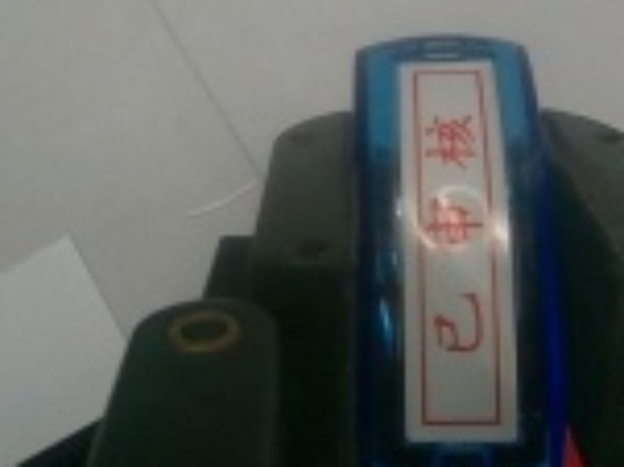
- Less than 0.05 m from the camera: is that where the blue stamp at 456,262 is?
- No.
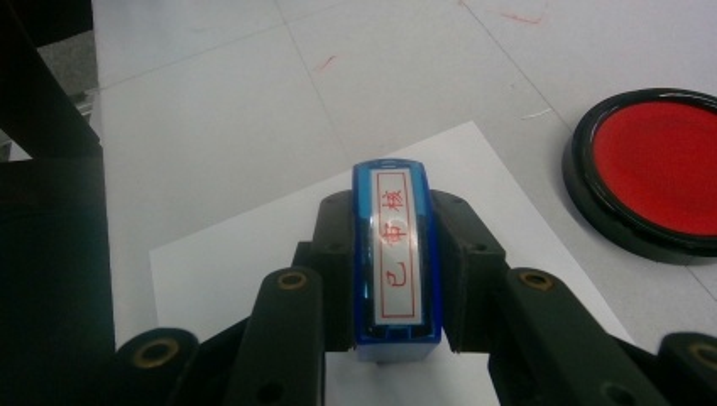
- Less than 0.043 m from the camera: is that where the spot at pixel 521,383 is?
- No.
